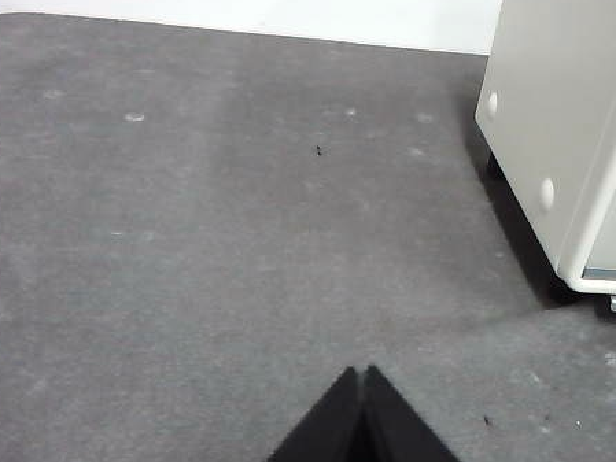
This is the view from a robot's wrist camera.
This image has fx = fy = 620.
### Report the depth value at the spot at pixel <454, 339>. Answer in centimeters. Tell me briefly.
The depth of the spot at pixel <454, 339> is 30 centimeters.

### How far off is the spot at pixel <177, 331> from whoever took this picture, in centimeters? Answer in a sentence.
The range from the camera to the spot at pixel <177, 331> is 30 centimeters.

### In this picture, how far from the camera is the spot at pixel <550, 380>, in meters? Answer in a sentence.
The z-distance from the camera to the spot at pixel <550, 380> is 0.28 meters.

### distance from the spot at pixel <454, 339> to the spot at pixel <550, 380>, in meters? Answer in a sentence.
As the crow flies, the spot at pixel <454, 339> to the spot at pixel <550, 380> is 0.05 meters.

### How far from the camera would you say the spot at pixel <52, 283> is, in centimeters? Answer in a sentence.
The z-distance from the camera to the spot at pixel <52, 283> is 32 centimeters.

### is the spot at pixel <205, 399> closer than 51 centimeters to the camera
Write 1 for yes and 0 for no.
1

